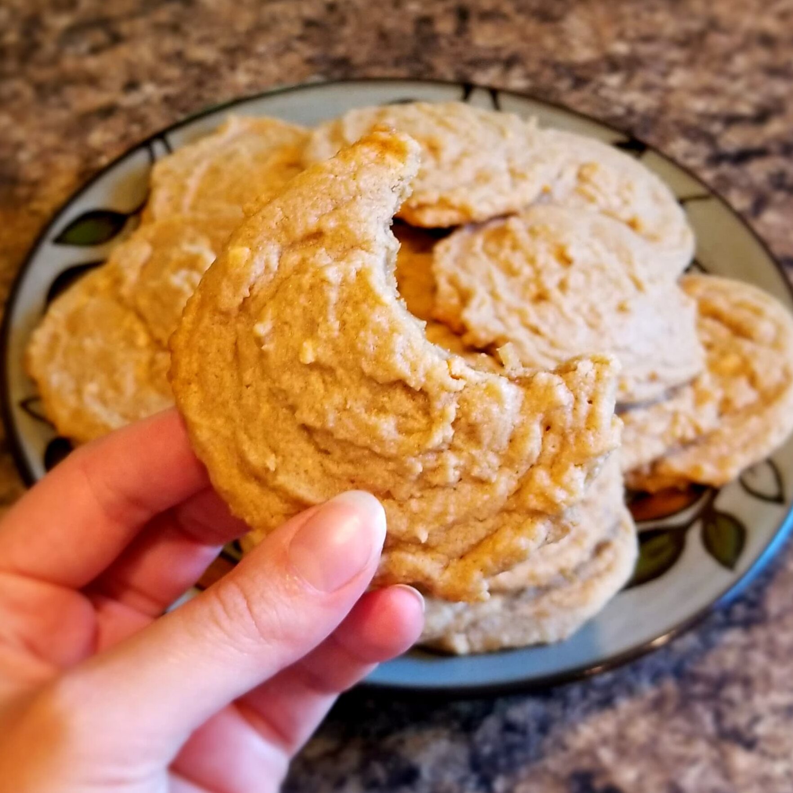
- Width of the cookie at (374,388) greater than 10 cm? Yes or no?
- no
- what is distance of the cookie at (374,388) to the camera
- around 23.2 cm
